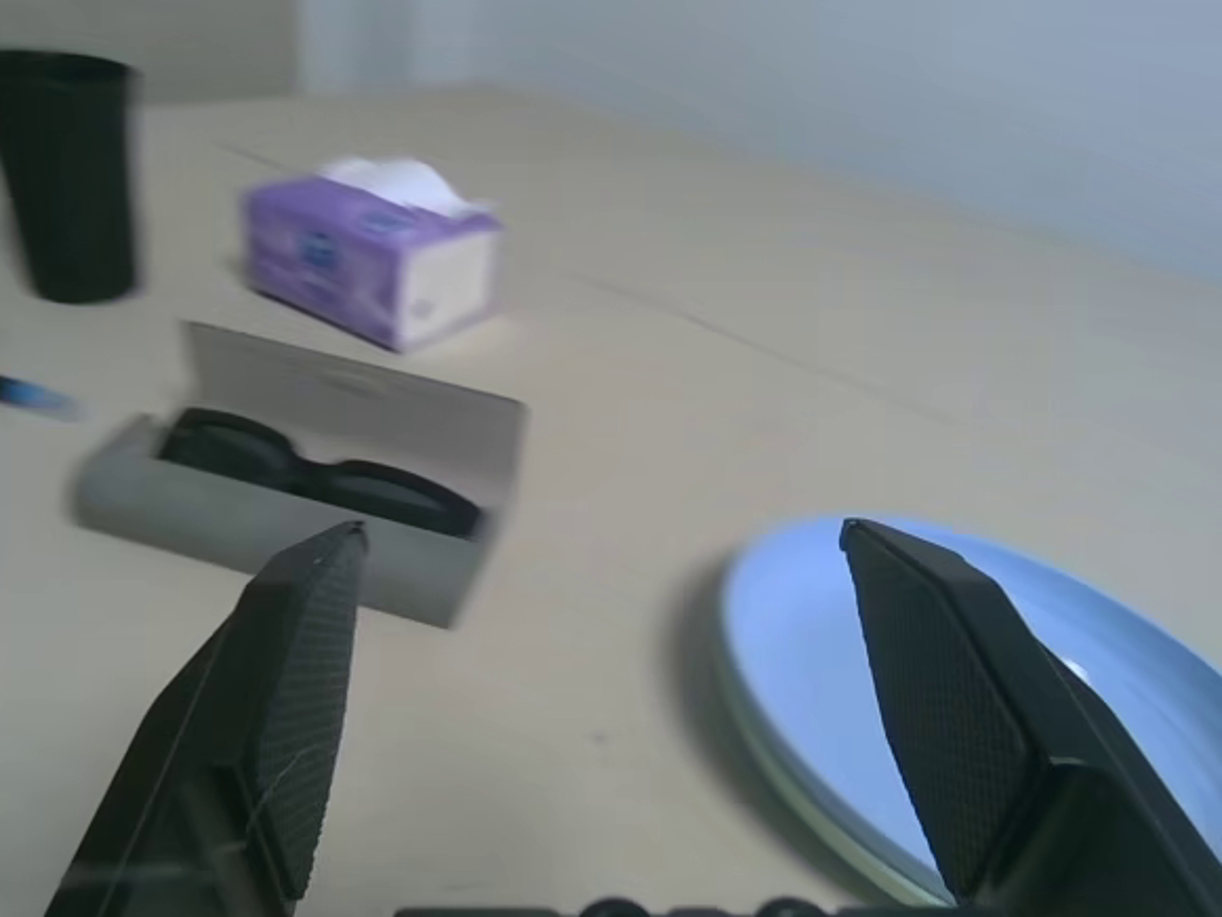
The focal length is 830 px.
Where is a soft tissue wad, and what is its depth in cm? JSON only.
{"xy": [369, 247], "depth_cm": 45.3}
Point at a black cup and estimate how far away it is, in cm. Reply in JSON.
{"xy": [51, 106], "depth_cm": 40.0}
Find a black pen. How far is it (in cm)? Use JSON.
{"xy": [17, 394], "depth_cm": 37.9}
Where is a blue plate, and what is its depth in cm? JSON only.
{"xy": [798, 690], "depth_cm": 29.6}
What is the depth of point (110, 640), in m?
0.282
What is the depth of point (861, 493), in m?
0.437
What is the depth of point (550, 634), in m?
0.318
